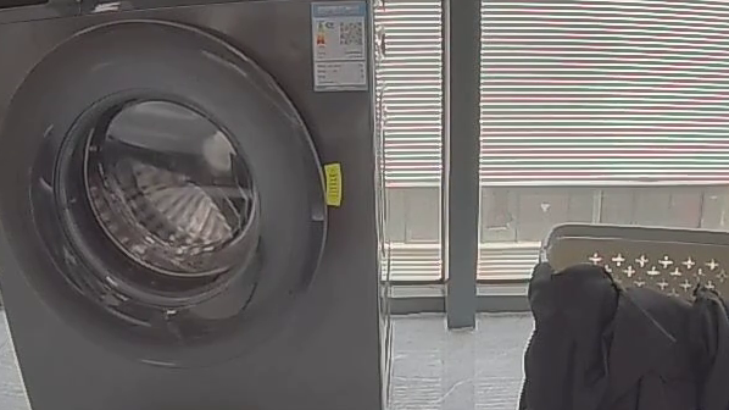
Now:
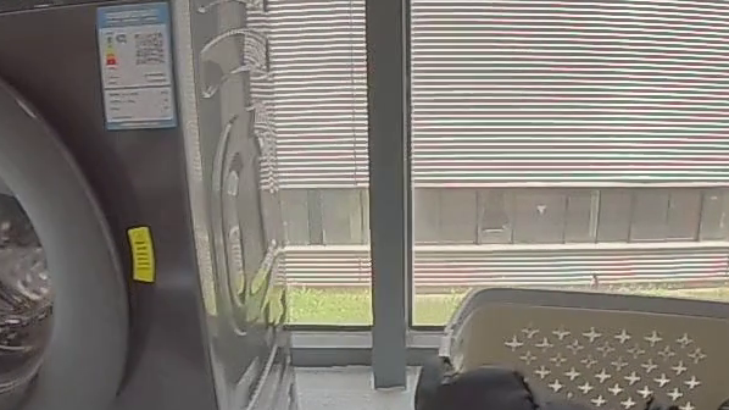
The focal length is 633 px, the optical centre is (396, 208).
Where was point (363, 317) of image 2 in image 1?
[436, 273]
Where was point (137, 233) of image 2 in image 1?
[330, 169]
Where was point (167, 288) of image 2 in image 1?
[349, 211]
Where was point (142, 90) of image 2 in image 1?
[343, 63]
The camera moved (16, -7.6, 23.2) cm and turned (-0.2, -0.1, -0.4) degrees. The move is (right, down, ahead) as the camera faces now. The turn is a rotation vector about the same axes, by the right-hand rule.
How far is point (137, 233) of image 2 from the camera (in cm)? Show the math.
In image 1: (330, 169)
Lens distortion: too large to triangulate
Estimated depth ≈ 56.8 cm
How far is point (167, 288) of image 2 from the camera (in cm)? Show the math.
In image 1: (349, 211)
Lens distortion: too large to triangulate
Estimated depth ≈ 58.5 cm
